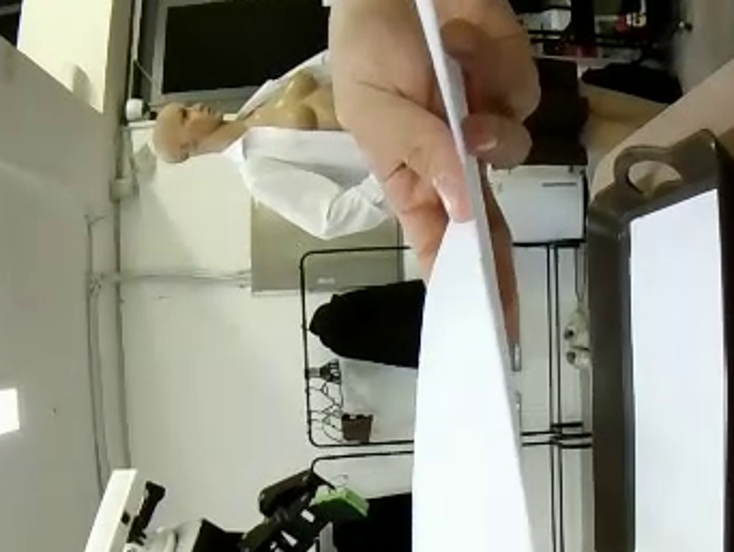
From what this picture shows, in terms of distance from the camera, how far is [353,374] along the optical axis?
166.27 inches

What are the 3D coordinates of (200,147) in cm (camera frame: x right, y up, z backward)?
(-48.8, 37.9, -221.7)

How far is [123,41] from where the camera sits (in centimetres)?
452.3

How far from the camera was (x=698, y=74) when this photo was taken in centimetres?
248.1

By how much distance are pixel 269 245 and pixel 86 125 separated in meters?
1.26

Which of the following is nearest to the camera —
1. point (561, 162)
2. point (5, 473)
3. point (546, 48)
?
point (561, 162)

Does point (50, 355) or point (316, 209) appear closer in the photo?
point (316, 209)

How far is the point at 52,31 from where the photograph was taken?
4237 millimetres

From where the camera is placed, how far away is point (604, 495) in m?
0.66

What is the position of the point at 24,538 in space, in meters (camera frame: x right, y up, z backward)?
(-1.545, -1.082, -3.060)

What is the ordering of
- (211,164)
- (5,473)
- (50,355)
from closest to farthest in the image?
(5,473) → (50,355) → (211,164)

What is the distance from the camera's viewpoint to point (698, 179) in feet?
1.58

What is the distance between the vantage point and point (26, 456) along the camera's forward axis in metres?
3.21

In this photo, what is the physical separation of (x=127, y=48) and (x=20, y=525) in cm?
290.5

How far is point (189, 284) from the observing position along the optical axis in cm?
447.8

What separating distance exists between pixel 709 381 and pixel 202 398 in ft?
13.68

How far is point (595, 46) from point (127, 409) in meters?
3.27

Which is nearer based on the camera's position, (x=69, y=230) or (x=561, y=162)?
(x=561, y=162)

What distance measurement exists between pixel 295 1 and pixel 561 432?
10.437 feet

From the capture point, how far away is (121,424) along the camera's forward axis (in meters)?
4.34

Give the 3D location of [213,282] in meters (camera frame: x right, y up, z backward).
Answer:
(-0.894, -0.024, -4.466)

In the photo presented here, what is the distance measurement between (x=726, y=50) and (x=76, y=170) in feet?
10.49
